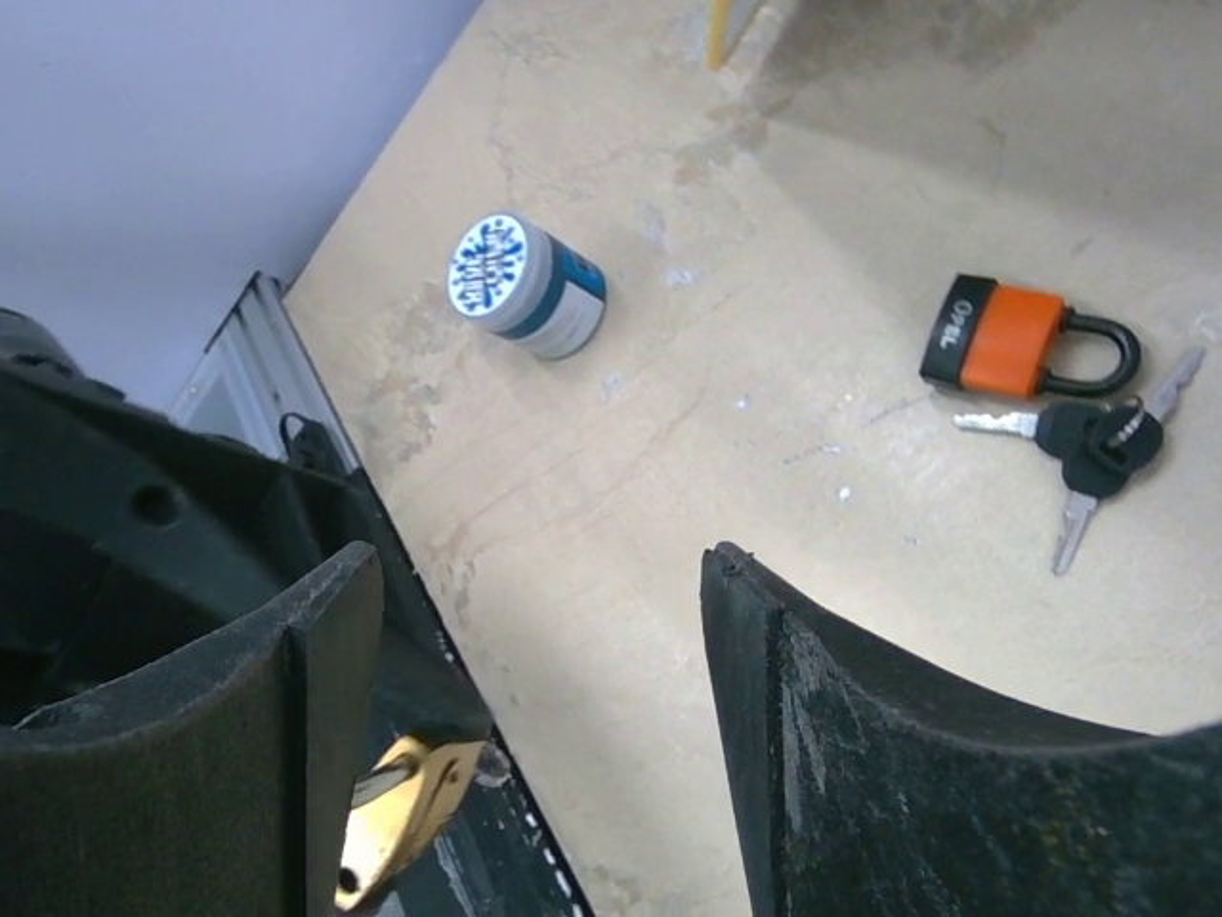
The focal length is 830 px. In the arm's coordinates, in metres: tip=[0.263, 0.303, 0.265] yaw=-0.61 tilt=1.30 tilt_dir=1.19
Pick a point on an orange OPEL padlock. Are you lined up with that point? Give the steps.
Orange OPEL padlock: at (997, 325)
Spot straight below the gripper: (944, 658)
Gap right in the image ≈ 0.045 m
Gap up in the image ≈ 0.123 m
Image right, in the arm's axes = (cos(yaw), sin(yaw)) = (cos(-0.61), sin(-0.61)) = (0.820, -0.573)
Image up, in the arm's axes = (-sin(yaw), cos(yaw)) = (0.573, 0.820)
Move = gap right * image right + gap up * image up = 0.045 * (0.820, -0.573) + 0.123 * (0.573, 0.820) = (0.107, 0.075) m
Target = tip + move = (0.263, 0.303) + (0.107, 0.075) = (0.370, 0.378) m
Distance to move = sqrt(0.107^2 + 0.075^2) = 0.131 m
Lined up (within 0.02 m)? 0.131 >= 0.02, so no
